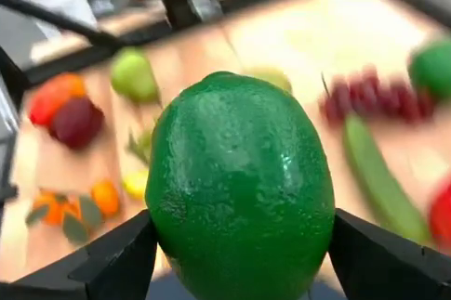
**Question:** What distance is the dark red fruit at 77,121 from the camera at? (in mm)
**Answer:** About 444 mm

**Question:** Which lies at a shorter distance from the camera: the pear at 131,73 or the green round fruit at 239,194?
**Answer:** The green round fruit

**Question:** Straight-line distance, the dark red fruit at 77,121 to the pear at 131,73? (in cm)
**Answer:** About 11.3 cm

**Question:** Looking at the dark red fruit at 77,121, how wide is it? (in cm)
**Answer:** About 7.1 cm

